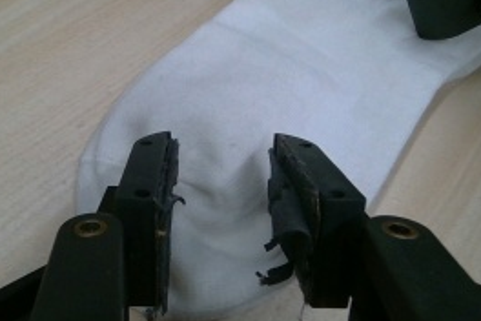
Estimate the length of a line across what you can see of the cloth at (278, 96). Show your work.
Actual size ≈ 8.2 cm
Endpoints: (207, 21), (372, 197)
Size in the image = √((372 - 207)² + (197 - 21)²) = 241 px
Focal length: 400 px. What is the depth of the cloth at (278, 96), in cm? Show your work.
Depth = focal length · actual size / size in the image = 400 · 8.2 / 241 = 13.6 cm
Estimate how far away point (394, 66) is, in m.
0.152
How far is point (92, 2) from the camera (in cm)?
14.9
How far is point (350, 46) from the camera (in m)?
0.154
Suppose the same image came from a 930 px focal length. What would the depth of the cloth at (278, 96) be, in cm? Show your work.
Depth = focal length · actual size / size in the image = 930 · 8.2 / 241 = 31.6 cm
